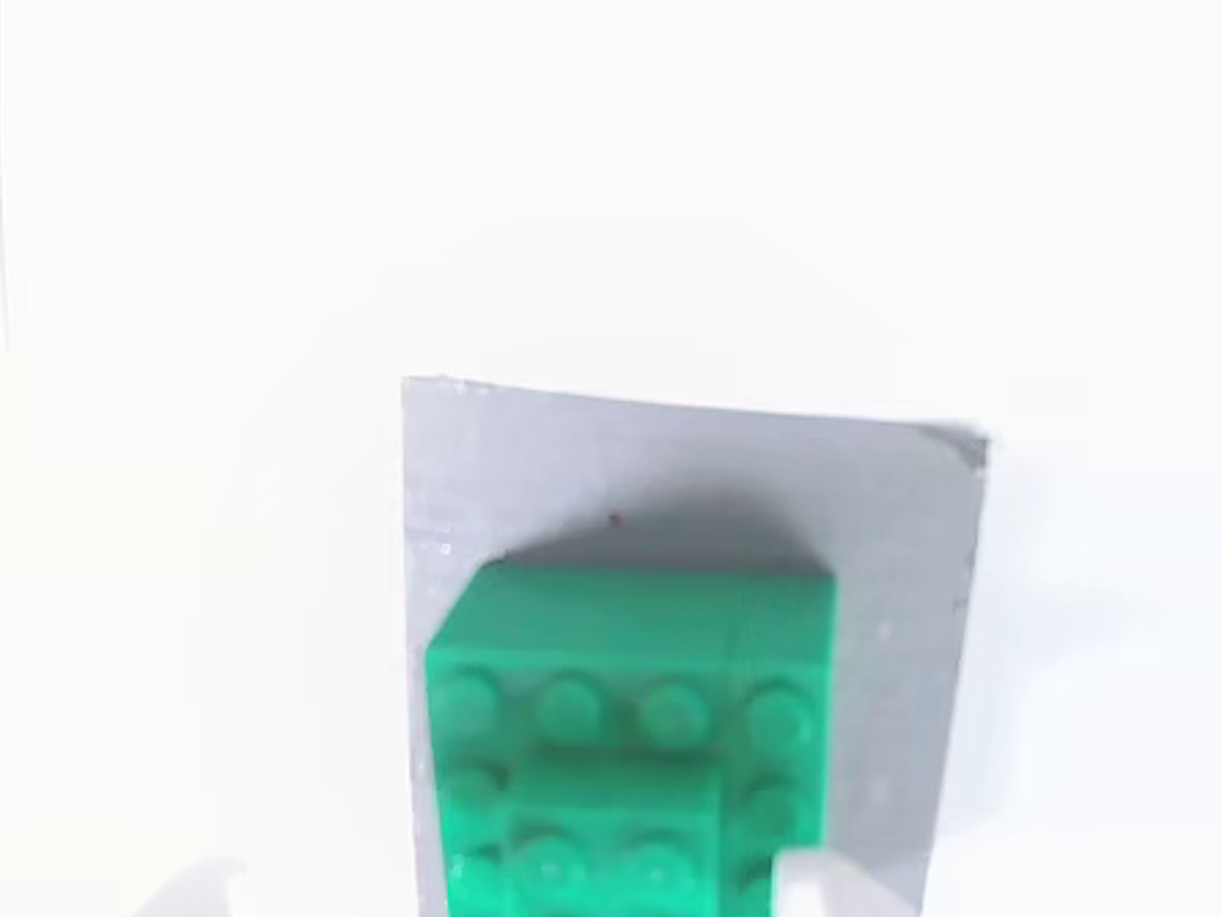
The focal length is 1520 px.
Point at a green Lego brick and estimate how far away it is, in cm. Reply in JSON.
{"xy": [627, 720], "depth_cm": 11.5}
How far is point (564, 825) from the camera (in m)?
0.112
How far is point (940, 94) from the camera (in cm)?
11.2
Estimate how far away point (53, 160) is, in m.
0.123
